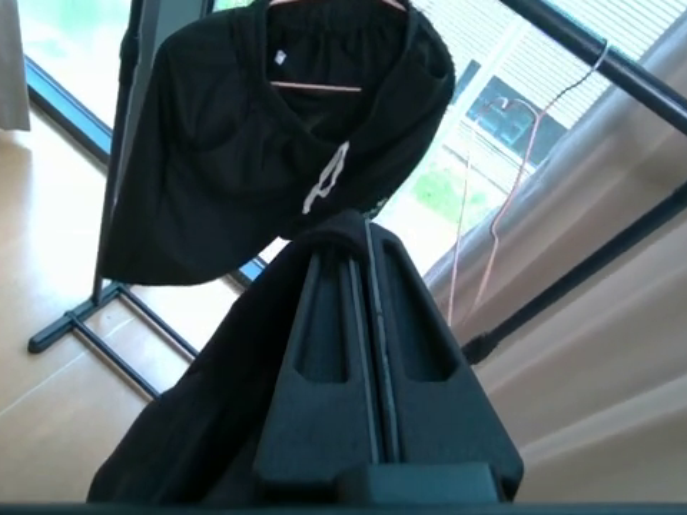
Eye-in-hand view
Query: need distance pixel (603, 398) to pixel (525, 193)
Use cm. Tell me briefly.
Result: Between pixel (603, 398) and pixel (525, 193), the distance is 41.9 cm.
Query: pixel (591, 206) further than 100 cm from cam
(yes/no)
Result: No.
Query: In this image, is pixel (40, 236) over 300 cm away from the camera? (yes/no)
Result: No.
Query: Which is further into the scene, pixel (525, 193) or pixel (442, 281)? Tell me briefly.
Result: Out of pixel (525, 193) and pixel (442, 281), the one further from the camera is pixel (442, 281).
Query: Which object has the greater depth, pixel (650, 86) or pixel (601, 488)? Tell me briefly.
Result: As for pixel (650, 86) and pixel (601, 488), the farther away is pixel (601, 488).
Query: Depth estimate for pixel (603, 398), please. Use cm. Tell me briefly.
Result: Measured from the camera, pixel (603, 398) is 86.1 cm away.
